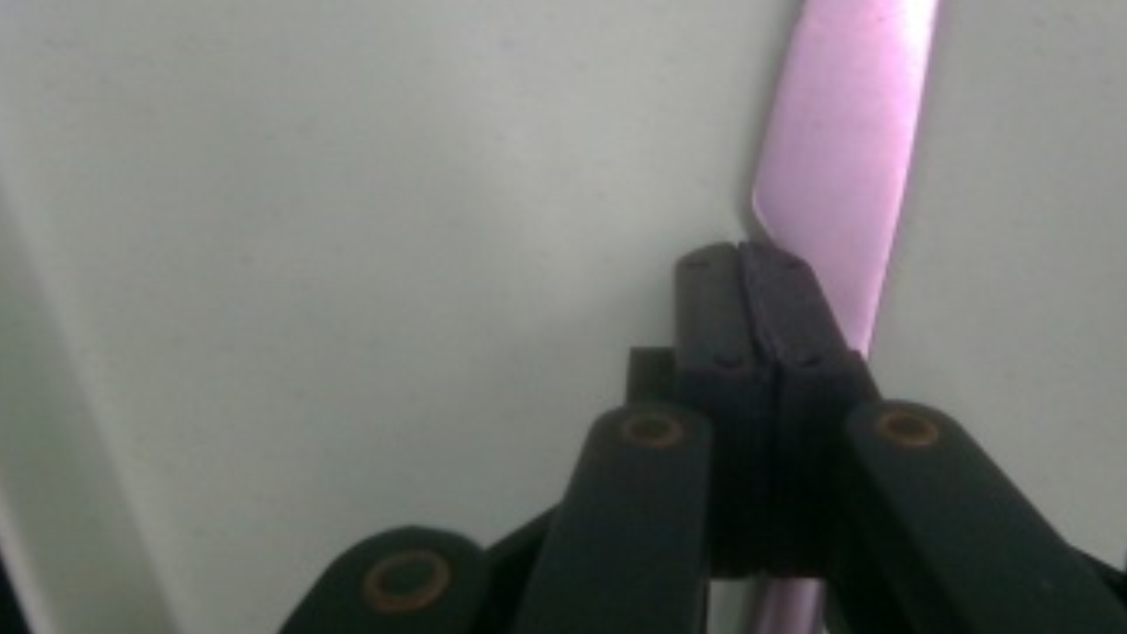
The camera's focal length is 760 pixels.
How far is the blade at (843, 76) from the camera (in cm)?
11.5
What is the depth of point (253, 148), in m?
0.113
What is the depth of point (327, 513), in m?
0.113
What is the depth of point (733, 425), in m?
0.075
